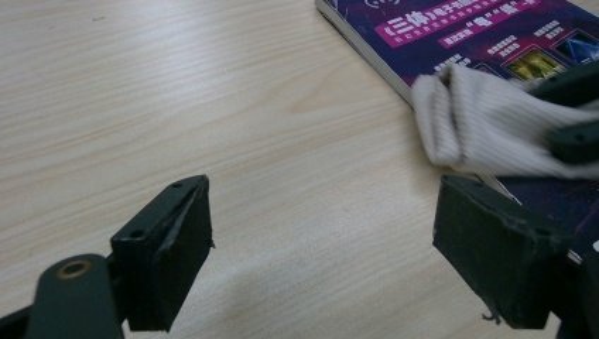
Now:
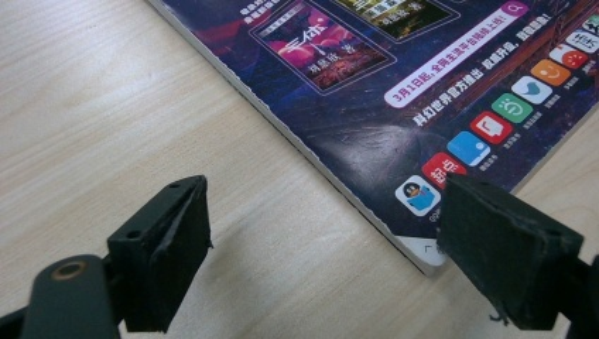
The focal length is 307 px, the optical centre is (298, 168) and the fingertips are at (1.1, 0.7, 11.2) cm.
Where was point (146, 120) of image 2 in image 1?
[359, 138]
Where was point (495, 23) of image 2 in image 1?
out of view
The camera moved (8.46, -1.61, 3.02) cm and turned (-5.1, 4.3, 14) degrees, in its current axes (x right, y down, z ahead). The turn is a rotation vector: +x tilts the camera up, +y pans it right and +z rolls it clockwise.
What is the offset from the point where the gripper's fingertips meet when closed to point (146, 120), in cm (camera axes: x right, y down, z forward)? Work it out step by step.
In image 1: (359, 138)
Lens distortion: small
With the camera's turn undone = (359, 138) rotated by (5.1, -4.3, -14) degrees = (324, 100)
Shift in x = 324 - 146 = 178 px
Pixels from centre = 324 - 298 = 26 px
Depth = (focal length * move right - pixels from centre * move ahead) / shift = (307 * 8.46 - 26 * 3.02) / 178 = (2597.22 - 78.52) / 178 = 2518.7 / 178 = 14.1 cm
Right of the camera = (x - centre x) * depth / focal length = (146 - 298) * 14.1 / 307 = -7.0 cm
Down from the camera = (y - centre y) * depth / focal length = (120 - 168) * 14.1 / 307 = -2.2 cm
Offset = (right, down, depth) - fingertips = (-7.0, -2.2, 14.1) - (1.1, 0.7, 11.2) = (-8.1, -2.9, 2.9) cm
Would closing now pinch that exact spot? no
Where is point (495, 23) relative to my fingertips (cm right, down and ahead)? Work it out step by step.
In image 1: out of view, so can't triangulate
Depth ~ 15.1 cm
Right of the camera ~ 9.8 cm
Down from the camera ~ -7.3 cm
Offset = (right, down, depth) - fingertips = (9.8, -7.3, 15.1) - (1.1, 0.7, 11.2) = (8.7, -8.0, 3.9) cm
Would closing now pinch that exact spot? no
